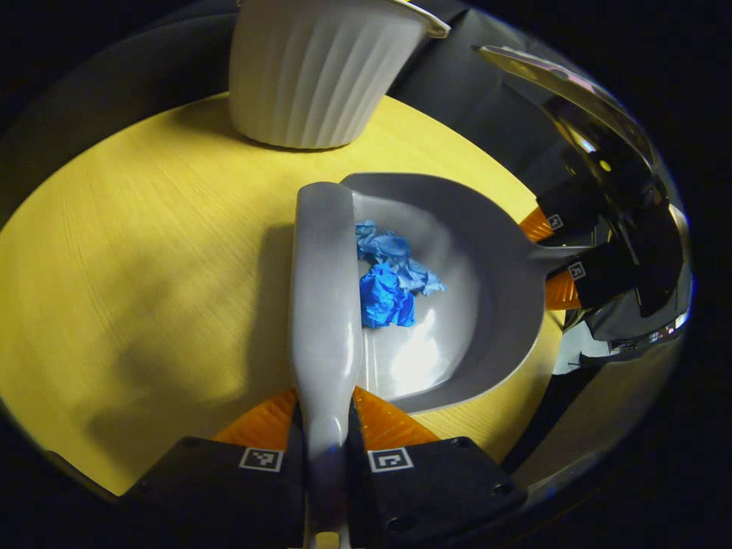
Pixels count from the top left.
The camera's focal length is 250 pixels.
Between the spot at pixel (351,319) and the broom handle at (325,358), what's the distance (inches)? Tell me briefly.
Close to 0.9 inches.
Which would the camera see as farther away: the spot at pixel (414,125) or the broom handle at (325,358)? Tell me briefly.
That's the spot at pixel (414,125).
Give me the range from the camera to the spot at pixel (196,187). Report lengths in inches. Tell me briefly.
The depth is 6.5 inches.
